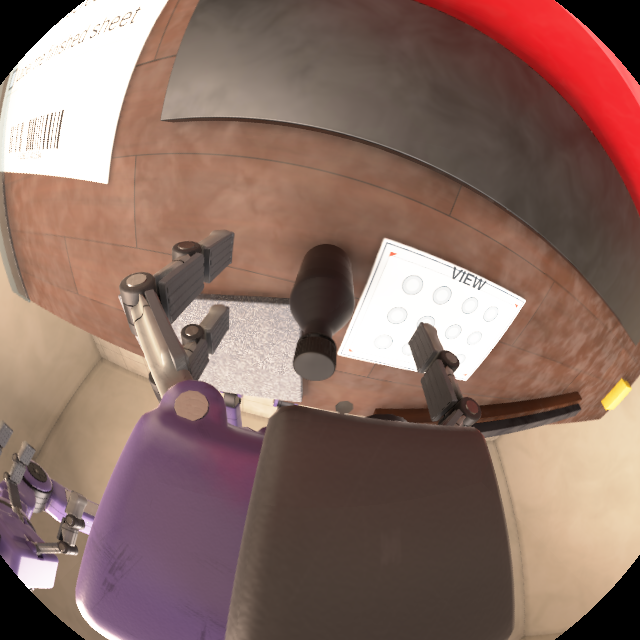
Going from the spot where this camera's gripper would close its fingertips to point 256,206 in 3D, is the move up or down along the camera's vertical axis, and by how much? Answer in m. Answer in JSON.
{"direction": "up", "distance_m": 0.103}

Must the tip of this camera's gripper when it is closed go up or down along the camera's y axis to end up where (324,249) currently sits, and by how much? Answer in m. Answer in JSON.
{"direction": "up", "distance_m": 0.057}

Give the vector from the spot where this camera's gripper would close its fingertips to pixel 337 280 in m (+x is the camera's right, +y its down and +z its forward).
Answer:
(0.008, -0.020, 0.011)

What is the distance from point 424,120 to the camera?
13.2 centimetres

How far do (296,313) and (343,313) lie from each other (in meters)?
0.03

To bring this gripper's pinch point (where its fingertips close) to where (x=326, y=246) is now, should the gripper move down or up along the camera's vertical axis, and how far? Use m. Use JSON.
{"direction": "up", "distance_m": 0.062}

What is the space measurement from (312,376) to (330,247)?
13.0 centimetres

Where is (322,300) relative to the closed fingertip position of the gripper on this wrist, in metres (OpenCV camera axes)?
(-0.002, -0.006, 0.001)

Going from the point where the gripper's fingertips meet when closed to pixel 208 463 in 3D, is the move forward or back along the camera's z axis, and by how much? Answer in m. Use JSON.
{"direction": "back", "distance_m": 0.121}

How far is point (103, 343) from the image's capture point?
5.054 feet

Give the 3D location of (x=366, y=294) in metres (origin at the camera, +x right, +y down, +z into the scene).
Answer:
(0.050, -0.027, 0.252)

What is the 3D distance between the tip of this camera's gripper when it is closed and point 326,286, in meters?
0.02

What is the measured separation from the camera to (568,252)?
0.554 feet

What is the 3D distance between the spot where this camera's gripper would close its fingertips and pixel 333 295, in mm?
11

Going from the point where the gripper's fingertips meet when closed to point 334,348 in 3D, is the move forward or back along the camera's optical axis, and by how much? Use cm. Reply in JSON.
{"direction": "back", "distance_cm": 2.2}

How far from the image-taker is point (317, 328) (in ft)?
0.47

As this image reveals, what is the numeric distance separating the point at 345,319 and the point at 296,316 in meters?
0.03

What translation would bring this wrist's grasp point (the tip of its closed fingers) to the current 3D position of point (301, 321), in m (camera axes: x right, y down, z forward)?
(-0.016, 0.008, 0.004)

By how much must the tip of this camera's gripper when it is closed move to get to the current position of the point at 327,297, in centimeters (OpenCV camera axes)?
(0.1, -0.8, 0.2)

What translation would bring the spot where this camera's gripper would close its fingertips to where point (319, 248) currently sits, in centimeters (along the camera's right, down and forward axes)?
(-0.4, -5.9, 6.0)
